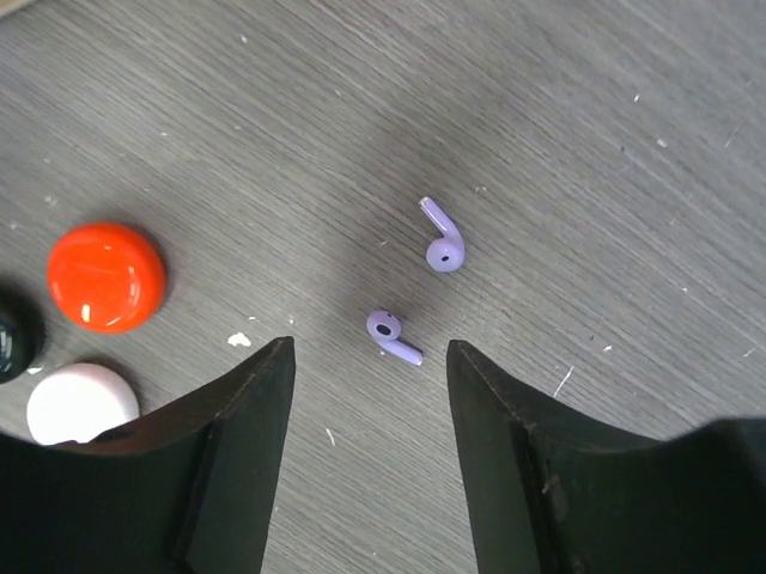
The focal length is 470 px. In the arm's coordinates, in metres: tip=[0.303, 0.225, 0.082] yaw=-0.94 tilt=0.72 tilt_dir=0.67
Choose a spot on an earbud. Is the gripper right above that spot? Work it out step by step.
Earbud: at (384, 328)
Spot straight below the gripper: (376, 313)
Offset right in the picture ≈ 0.004 m
Offset up in the picture ≈ -0.007 m
Picture right, in the arm's axes = (cos(yaw), sin(yaw)) = (cos(-0.94), sin(-0.94)) = (0.590, -0.808)
Picture up, in the arm's axes = (-sin(yaw), cos(yaw)) = (0.808, 0.590)
Move = offset right × picture right + offset up × picture up = 0.004 × (0.590, -0.808) + (-0.007) × (0.808, 0.590) = (-0.003, -0.007) m
Goal = tip + move = (0.303, 0.225) + (-0.003, -0.007) = (0.300, 0.218) m
Distance to move = √((-0.003)² + (-0.007)²) = 0.008 m
Lined up (within 0.02 m)? 0.008 < 0.02, so yes
